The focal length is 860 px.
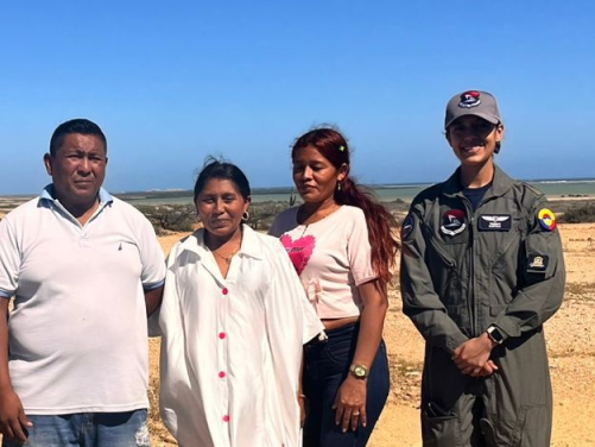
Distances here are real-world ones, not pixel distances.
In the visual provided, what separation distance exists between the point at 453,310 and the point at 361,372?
49 cm

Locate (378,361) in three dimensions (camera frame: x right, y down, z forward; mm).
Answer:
(340, 611, 3913)

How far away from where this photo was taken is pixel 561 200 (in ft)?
214

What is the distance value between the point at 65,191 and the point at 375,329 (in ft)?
4.60

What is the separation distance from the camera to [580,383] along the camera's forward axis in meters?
9.07

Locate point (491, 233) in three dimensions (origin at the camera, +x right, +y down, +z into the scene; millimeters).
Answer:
(785, 49, 3855)

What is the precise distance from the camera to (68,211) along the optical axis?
3410 millimetres

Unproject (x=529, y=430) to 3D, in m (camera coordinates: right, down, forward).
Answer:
(0.93, 0.86, 3.80)

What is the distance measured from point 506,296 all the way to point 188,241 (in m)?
1.34

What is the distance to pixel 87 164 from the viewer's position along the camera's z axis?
3358 millimetres

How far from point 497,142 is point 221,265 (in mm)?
1310

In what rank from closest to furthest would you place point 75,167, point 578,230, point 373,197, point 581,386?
point 75,167 → point 373,197 → point 581,386 → point 578,230

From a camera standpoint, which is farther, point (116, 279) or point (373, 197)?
point (373, 197)

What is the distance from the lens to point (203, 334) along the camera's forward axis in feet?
11.5

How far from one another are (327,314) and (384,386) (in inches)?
17.0

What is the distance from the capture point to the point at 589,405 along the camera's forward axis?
27.1ft

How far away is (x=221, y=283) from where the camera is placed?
11.6ft

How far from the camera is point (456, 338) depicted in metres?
3.75

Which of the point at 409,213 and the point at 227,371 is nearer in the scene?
the point at 227,371

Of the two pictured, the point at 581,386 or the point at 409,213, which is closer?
the point at 409,213

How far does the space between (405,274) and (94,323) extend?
1.42 meters

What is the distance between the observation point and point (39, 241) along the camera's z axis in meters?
3.30

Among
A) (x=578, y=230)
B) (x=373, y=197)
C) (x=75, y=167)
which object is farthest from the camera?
(x=578, y=230)
